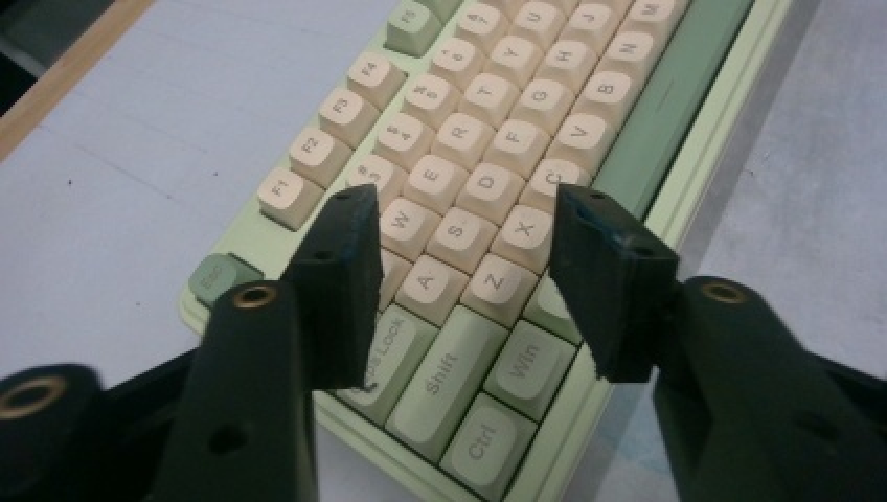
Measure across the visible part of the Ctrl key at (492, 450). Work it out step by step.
Actual span ≈ 1.7 cm
Edge pixels: (459, 432), (518, 464)
Apparent span = √((518 − 459)² + (464 − 432)²) = 67 px
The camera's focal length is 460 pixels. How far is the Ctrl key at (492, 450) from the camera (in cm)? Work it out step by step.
Distance from the camera = focal length × actual span ÷ apparent span = 460 × 1.7 ÷ 67 = 11.7 cm
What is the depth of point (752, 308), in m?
0.072
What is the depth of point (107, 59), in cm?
30.9
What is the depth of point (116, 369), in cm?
19.4
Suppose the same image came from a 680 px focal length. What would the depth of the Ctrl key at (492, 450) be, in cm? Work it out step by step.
Distance from the camera = focal length × actual span ÷ apparent span = 680 × 1.7 ÷ 67 = 17.3 cm
